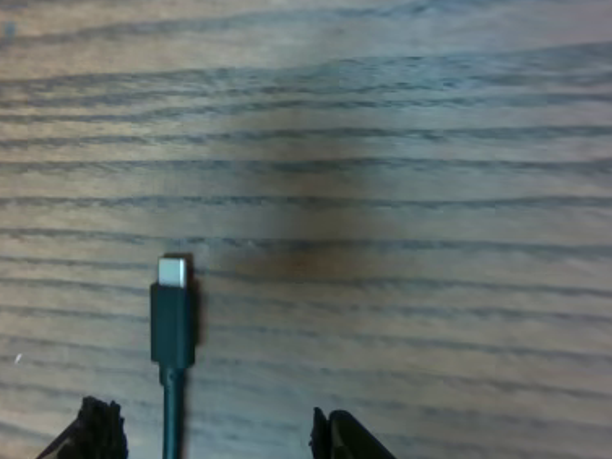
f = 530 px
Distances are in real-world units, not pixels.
[request] What's the spatial distance between the spot at pixel (46, 18) and the spot at pixel (434, 297)?
[reply] 11.9 cm.
[request] So how far away from us is the spot at pixel (434, 297) in this picture?
[reply] 13.3 cm.
[request] how far away is the spot at pixel (94, 450) from the camera in this shot
[reply] 7.1 cm.
[request] Next, the distance between the spot at pixel (94, 450) and the spot at pixel (578, 425).
[reply] 11.6 cm.
